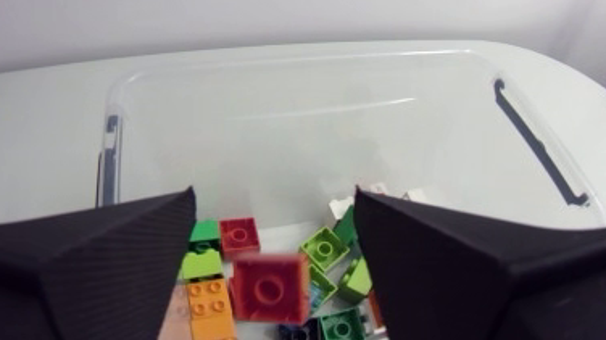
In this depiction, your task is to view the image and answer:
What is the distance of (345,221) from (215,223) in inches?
4.40

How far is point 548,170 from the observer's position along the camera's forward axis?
0.223m

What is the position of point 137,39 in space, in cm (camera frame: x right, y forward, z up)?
(-23.3, 45.2, 17.8)

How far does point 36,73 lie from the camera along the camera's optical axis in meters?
0.409

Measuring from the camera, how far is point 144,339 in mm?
75

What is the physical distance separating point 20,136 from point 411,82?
434mm

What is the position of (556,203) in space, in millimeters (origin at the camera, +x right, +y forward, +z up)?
(180, 215, -33)

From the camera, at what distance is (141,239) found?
0.236ft

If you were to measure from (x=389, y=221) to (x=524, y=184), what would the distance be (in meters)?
0.216

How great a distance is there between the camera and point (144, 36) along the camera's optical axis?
452mm

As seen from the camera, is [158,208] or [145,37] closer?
[158,208]

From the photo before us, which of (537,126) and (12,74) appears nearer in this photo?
(537,126)

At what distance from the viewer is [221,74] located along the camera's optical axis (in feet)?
0.685

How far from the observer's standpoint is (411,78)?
257 mm

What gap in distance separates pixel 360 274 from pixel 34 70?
1.654 feet

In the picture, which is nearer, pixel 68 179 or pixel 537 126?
pixel 537 126

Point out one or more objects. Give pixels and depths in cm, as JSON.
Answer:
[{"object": "container", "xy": [305, 107], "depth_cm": 24.6}]

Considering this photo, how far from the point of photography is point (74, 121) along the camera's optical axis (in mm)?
376
